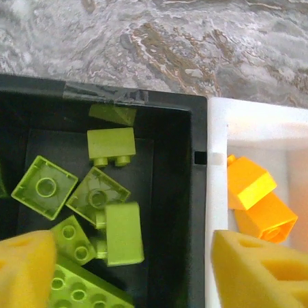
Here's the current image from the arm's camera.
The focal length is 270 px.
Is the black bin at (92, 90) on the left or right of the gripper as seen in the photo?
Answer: Left for the black bin at (92, 90).
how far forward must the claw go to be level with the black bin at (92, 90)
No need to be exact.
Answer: 0.07m ahead.
